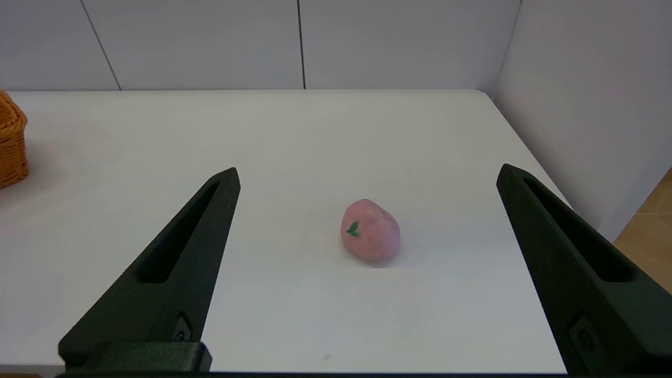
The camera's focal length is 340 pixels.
Operator: What would you say the width of the peach is?
Robot: 6.4 cm
Operator: What depth does the camera see the peach at?
Robot: 33.3 cm
Operator: How far into the scene is the basket, counting from the camera?
Robot: 44.5 cm
